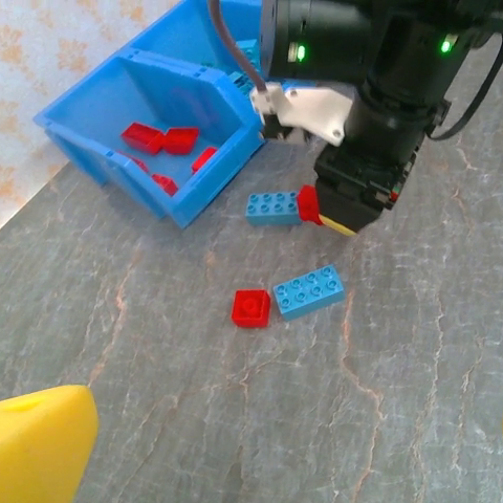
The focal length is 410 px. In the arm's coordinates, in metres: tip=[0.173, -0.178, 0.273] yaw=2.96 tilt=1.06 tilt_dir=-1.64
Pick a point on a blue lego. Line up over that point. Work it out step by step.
Blue lego: at (315, 290)
Where the gripper would land: (371, 492)
Gap right in the picture: about -0.035 m
Gap up in the picture: about 0.167 m
Picture right, in the arm's axes = (cos(yaw), sin(yaw)) = (cos(2.96), sin(2.96)) = (-0.984, 0.181)
Picture up, in the arm's axes = (-sin(yaw), cos(yaw)) = (-0.181, -0.984)
Move = gap right * picture right + gap up * picture up = -0.035 * (-0.984, 0.181) + 0.167 * (-0.181, -0.984) = (0.004, -0.171) m
New position = tip + move = (0.173, -0.178) + (0.004, -0.171) = (0.177, -0.349) m
Distance to move = sqrt(0.004^2 + (-0.171)^2) = 0.171 m
Lined up to begin with (within 0.02 m)? 0.171 >= 0.02, so no
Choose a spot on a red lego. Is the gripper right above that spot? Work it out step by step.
Red lego: at (250, 313)
Where the gripper would land: (371, 492)
Gap right in the picture: about -0.100 m
Gap up in the picture: about 0.152 m
Picture right, in the arm's axes = (cos(yaw), sin(yaw)) = (cos(2.96), sin(2.96)) = (-0.984, 0.181)
Picture up, in the arm's axes = (-sin(yaw), cos(yaw)) = (-0.181, -0.984)
Move = gap right * picture right + gap up * picture up = -0.100 * (-0.984, 0.181) + 0.152 * (-0.181, -0.984) = (0.071, -0.168) m
New position = tip + move = (0.173, -0.178) + (0.071, -0.168) = (0.244, -0.346) m
Distance to move = sqrt(0.071^2 + (-0.168)^2) = 0.182 m
Lined up (within 0.02 m)? 0.182 >= 0.02, so no
